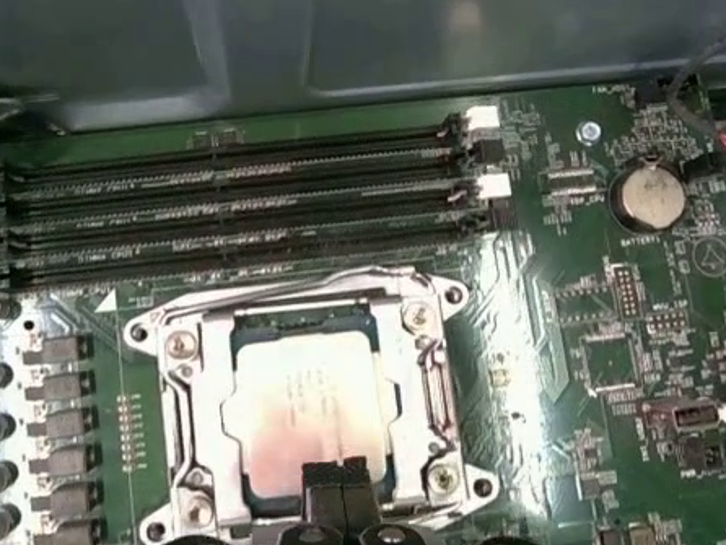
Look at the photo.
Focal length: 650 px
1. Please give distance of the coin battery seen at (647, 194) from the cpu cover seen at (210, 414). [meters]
0.15
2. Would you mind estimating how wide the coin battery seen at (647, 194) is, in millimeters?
24
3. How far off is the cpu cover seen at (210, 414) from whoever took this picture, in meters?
0.18
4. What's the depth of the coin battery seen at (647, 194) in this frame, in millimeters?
198
